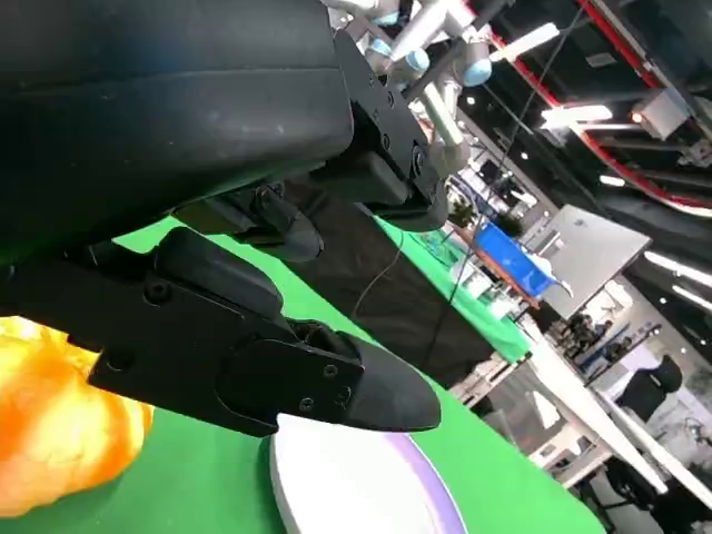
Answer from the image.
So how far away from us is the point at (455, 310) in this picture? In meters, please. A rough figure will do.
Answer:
About 1.13 meters.
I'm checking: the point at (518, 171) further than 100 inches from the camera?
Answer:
Yes.
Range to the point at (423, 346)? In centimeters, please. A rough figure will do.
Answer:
116 centimeters from the camera.
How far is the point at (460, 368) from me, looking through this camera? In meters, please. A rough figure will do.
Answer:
About 1.18 meters.
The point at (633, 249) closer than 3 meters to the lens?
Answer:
Yes.
